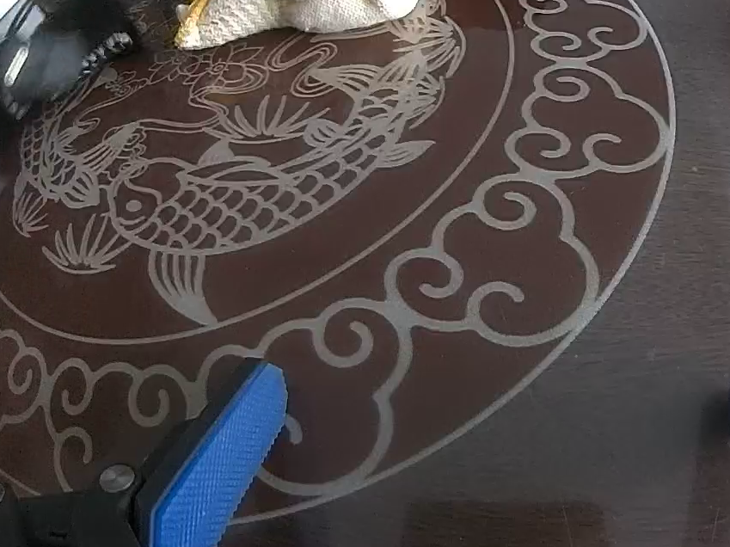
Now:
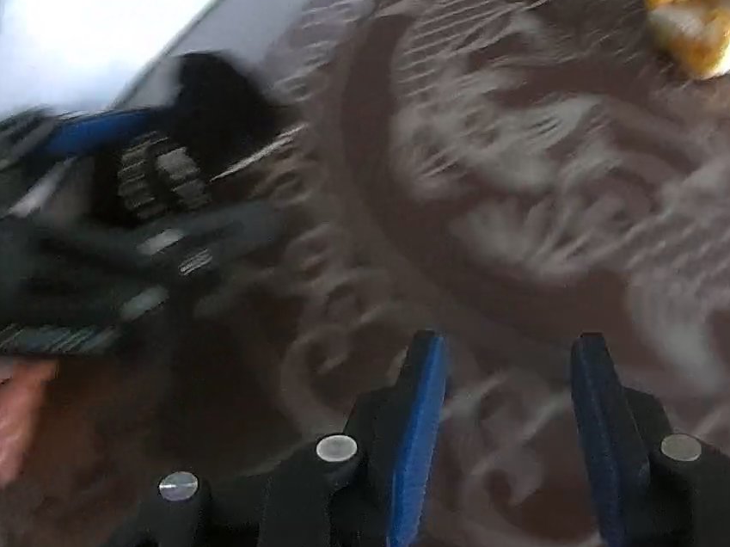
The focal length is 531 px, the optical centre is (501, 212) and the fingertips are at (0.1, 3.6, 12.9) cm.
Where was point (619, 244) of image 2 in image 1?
[144, 229]
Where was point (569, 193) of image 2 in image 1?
[112, 202]
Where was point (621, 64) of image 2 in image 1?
[168, 84]
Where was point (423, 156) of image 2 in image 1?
[28, 205]
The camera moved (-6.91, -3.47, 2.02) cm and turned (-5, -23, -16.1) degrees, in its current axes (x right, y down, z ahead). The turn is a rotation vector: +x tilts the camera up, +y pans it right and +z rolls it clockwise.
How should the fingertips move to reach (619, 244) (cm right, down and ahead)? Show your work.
Match in image 1: (144, 229)
Lens distortion: too large to triangulate
Depth by eye ≈ 12.8 cm
Right of the camera = (x - centre x) * depth / focal length = (619 - 501) * 12.8 / 531 = 2.8 cm
Down from the camera = (y - centre y) * depth / focal length = (244 - 212) * 12.8 / 531 = 0.8 cm
Offset = (right, down, depth) - fingertips = (2.8, 0.8, 12.8) - (0.1, 3.6, 12.9) = (2.7, -2.8, -0.1) cm
Between the fingers? no
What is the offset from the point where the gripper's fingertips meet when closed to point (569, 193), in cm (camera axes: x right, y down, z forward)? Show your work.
Match in image 1: (112, 202)
Lens distortion: too large to triangulate
Depth by eye ≈ 13.9 cm
Right of the camera = (x - centre x) * depth / focal length = (569 - 501) * 13.9 / 531 = 1.8 cm
Down from the camera = (y - centre y) * depth / focal length = (193 - 212) * 13.9 / 531 = -0.5 cm
Offset = (right, down, depth) - fingertips = (1.8, -0.5, 13.9) - (0.1, 3.6, 12.9) = (1.7, -4.1, 1.0) cm
Between the fingers? no
